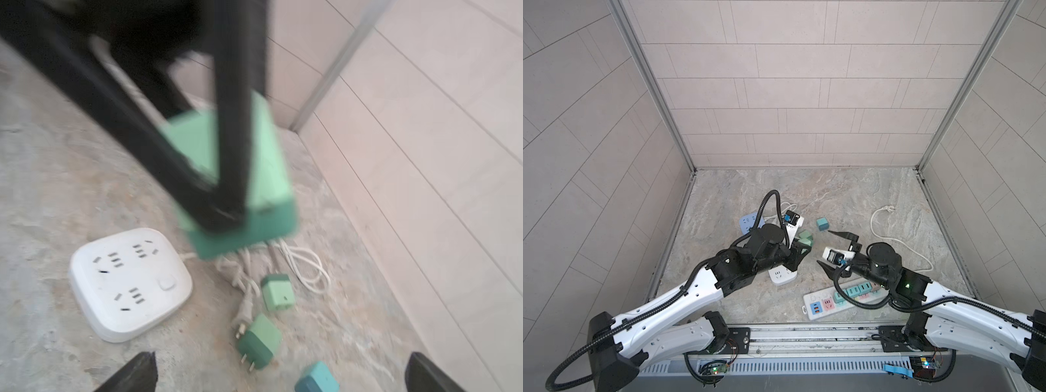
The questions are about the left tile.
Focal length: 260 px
Forward gap along the gripper's axis between gripper tips and the white socket block at (131, 284)? roughly 144 mm
Relative to my gripper, is the white socket block at (131, 284) on the left or the right? left
